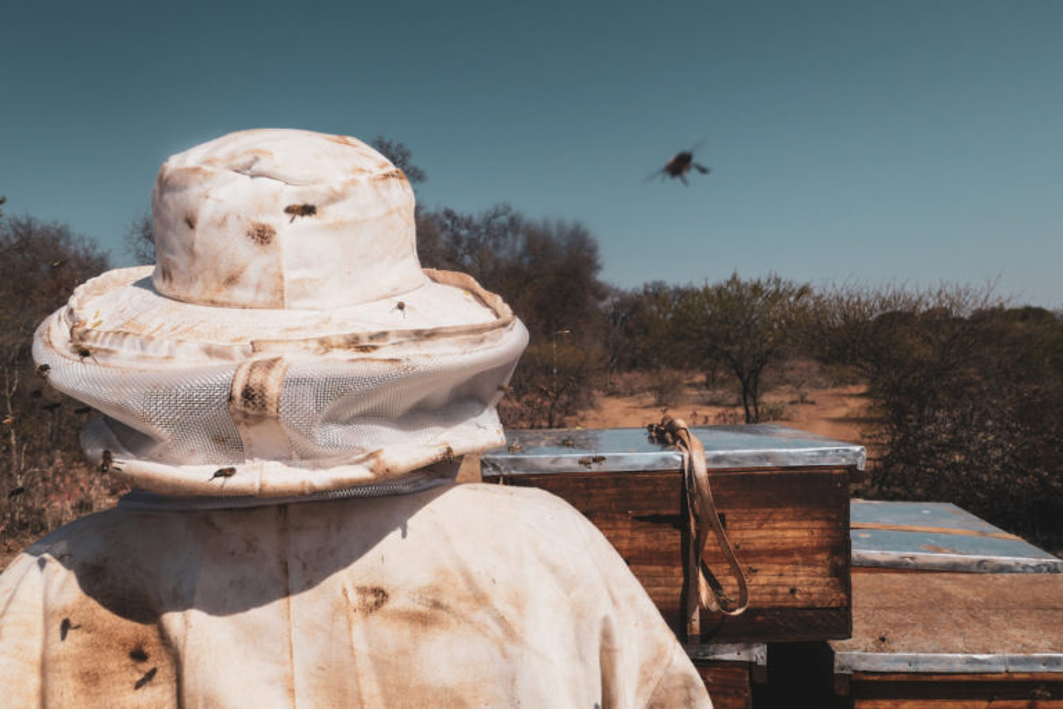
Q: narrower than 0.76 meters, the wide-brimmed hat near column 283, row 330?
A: yes
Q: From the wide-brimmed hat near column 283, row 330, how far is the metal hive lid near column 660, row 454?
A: 0.60 meters
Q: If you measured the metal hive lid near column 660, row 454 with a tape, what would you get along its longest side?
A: 0.51 meters
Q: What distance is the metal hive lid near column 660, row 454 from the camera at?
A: 1.09 meters
